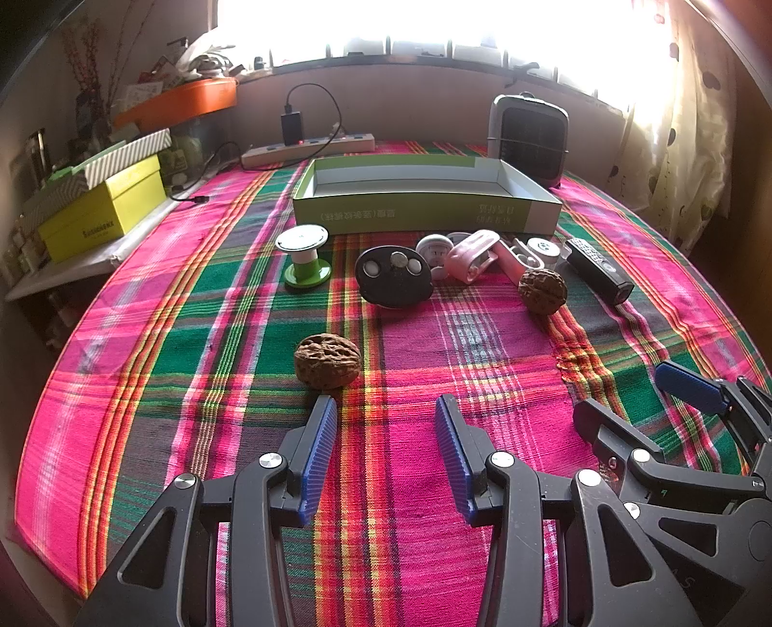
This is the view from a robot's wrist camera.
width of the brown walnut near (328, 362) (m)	0.03
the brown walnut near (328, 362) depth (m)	0.12
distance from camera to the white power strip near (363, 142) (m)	0.47
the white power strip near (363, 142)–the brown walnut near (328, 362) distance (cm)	49
